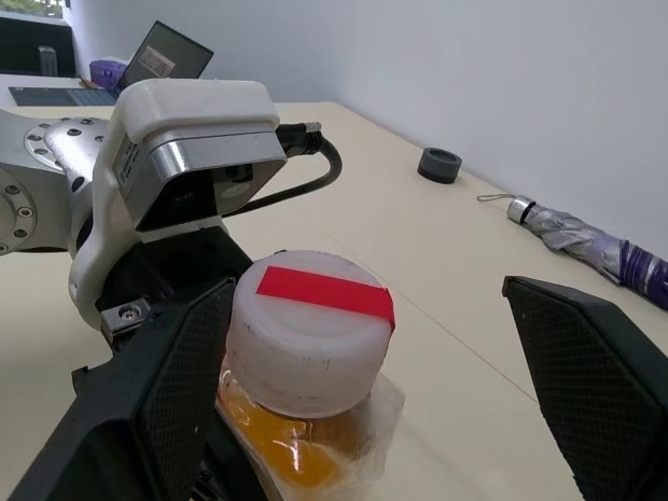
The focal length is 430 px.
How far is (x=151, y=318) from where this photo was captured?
7.4cm

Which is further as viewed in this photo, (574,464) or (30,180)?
(30,180)

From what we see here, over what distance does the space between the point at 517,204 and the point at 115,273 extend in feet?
1.863

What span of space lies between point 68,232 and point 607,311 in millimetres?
223

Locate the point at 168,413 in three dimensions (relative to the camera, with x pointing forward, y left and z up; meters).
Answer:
(0.065, 0.025, -0.025)

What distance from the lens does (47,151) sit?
0.658 feet

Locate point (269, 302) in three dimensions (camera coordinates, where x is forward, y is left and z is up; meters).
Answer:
(0.109, 0.017, -0.013)

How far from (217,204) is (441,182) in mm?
581

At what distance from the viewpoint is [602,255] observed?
527 mm

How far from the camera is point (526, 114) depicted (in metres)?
0.670

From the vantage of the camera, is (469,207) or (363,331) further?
(469,207)

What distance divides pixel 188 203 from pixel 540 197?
661mm

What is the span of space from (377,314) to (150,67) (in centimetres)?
116.9

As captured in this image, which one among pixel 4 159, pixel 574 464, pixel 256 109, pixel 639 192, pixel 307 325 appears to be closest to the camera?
pixel 574 464

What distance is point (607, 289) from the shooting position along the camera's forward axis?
509 mm

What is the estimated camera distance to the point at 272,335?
0.102m

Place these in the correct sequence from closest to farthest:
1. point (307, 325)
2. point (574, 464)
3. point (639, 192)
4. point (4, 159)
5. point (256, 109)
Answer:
point (574, 464) → point (307, 325) → point (256, 109) → point (4, 159) → point (639, 192)

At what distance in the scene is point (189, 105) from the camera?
122 mm

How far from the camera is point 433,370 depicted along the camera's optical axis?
332mm

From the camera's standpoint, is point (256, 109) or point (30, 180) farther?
point (30, 180)

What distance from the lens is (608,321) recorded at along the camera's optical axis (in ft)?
0.241

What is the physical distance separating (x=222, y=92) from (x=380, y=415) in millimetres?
114

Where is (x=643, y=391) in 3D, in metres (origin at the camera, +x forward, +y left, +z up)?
(0.062, -0.045, -0.020)
